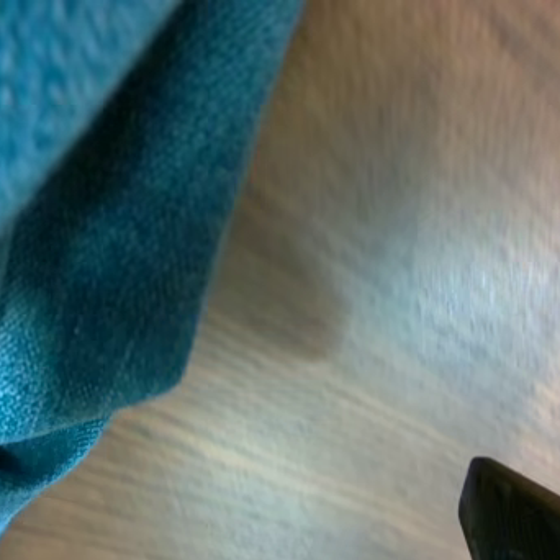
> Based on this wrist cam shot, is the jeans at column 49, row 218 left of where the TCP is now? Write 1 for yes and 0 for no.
1
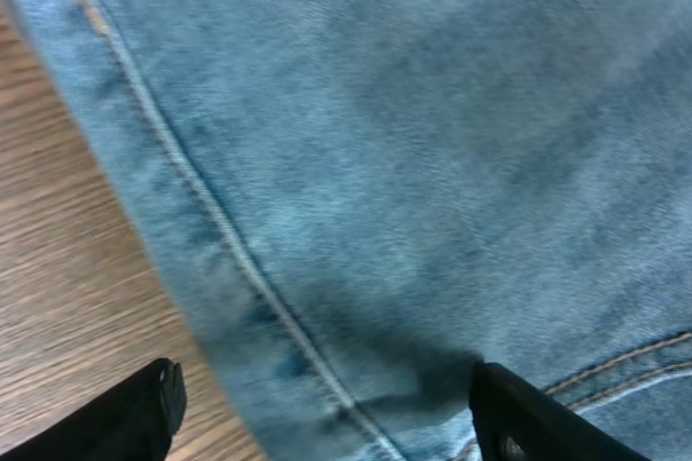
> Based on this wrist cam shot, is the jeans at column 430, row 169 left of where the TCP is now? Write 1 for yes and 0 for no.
0
